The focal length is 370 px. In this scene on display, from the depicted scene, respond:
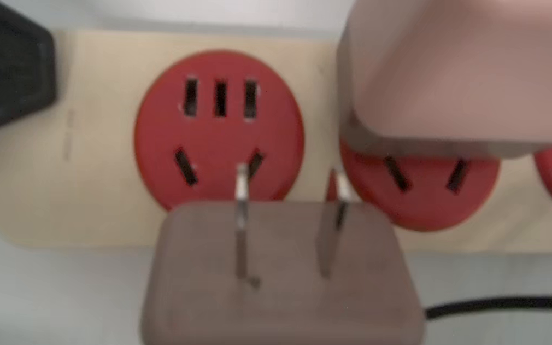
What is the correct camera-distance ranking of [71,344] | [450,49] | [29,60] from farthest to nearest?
[71,344] → [29,60] → [450,49]

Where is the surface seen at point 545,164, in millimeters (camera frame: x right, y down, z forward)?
(60, -2, 84)

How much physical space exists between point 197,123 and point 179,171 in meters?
0.010

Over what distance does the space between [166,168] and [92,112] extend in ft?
0.068

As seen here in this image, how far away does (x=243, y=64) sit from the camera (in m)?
0.079

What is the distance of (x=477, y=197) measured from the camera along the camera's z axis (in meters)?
0.080

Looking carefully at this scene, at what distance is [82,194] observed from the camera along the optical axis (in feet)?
0.250

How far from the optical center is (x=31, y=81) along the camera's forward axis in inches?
2.84

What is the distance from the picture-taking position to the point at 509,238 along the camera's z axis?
0.274ft

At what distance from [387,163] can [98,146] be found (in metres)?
0.062

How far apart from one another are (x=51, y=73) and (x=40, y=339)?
0.066 m

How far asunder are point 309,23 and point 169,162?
0.067m

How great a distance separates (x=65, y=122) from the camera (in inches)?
3.05

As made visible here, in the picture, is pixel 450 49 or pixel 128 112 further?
pixel 128 112

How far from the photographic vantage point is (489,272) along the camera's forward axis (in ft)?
0.363

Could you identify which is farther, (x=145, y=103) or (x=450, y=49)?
(x=145, y=103)

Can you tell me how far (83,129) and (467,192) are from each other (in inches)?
3.25

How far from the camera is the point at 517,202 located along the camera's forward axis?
84 mm

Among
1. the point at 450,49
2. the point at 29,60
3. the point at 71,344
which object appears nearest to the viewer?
the point at 450,49

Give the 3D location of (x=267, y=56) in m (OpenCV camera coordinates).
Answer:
(-0.002, -0.024, 0.082)

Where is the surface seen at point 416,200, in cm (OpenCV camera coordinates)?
(2.9, 0.5, 7.9)

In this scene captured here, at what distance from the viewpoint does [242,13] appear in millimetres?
115

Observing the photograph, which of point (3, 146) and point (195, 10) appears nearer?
point (3, 146)
